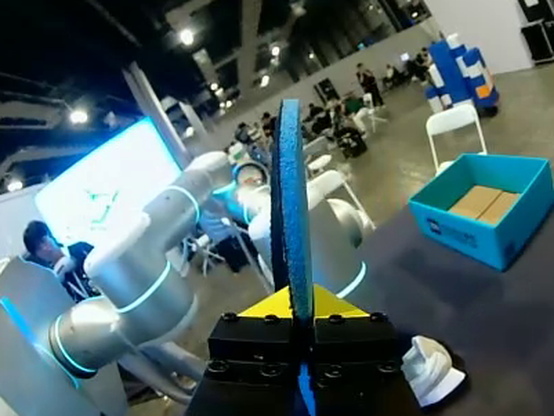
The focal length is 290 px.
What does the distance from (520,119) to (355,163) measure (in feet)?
9.016

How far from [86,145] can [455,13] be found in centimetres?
852.8

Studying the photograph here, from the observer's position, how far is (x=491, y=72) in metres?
4.413

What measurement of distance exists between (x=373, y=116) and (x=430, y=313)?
5802 millimetres

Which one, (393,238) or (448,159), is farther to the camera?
(448,159)

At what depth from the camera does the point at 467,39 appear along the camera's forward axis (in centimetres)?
439.5

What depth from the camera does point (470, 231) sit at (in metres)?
0.596

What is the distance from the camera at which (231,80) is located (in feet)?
21.365

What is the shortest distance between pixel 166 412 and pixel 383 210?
9.266 feet

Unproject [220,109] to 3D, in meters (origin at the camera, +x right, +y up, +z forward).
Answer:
(-1.370, 2.280, 6.503)

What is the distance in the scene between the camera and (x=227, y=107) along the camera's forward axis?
21.427 feet

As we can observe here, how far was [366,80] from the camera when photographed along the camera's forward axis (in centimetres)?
613.7

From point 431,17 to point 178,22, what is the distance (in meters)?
5.741

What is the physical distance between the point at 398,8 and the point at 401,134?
3.836m

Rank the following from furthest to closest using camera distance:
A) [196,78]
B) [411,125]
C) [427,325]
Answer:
[196,78], [411,125], [427,325]

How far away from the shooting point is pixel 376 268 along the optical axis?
0.899 m

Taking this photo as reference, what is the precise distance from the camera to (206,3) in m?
4.822

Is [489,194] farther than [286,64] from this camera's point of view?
No

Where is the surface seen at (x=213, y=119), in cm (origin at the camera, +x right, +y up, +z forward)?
(-152.1, 204.0, 650.0)

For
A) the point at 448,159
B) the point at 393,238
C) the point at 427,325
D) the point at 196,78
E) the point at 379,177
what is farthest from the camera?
the point at 196,78

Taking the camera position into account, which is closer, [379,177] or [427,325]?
[427,325]

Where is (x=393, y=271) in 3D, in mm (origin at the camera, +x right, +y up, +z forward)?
(352, -202, 833)

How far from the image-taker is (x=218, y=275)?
3.950m
